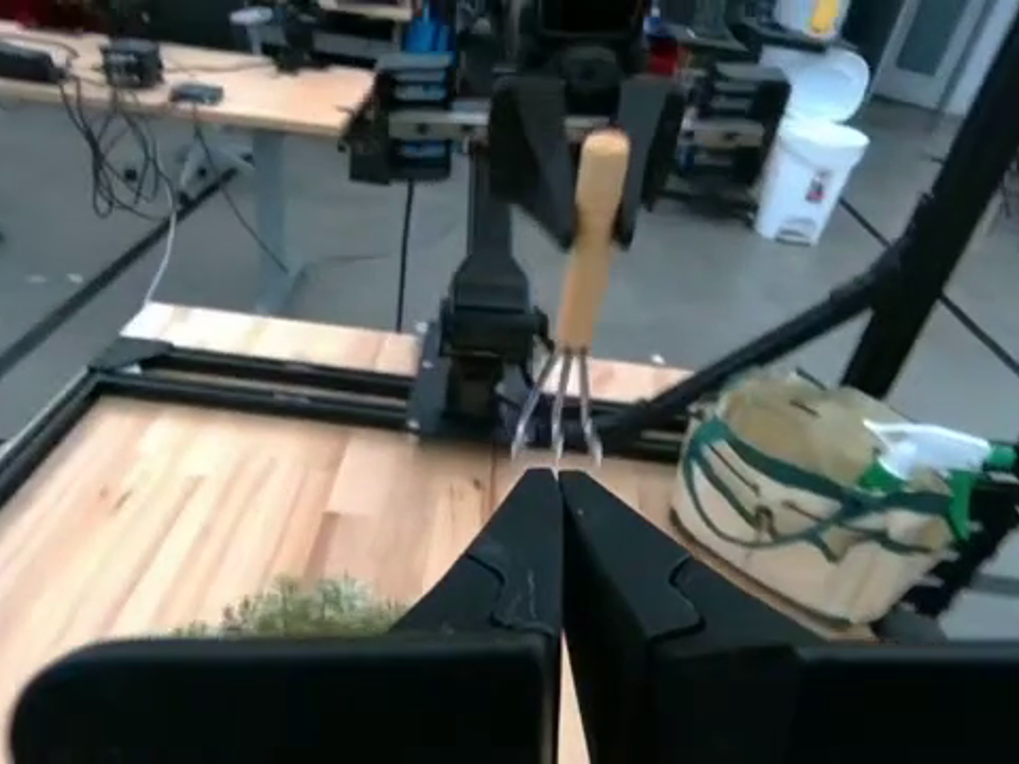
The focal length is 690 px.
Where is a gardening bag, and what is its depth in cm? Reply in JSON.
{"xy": [837, 542], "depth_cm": 48.6}
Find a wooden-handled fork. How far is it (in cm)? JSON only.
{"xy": [601, 179], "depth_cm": 24.9}
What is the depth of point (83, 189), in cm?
321.1
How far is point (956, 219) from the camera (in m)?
0.54
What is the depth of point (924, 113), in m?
5.37
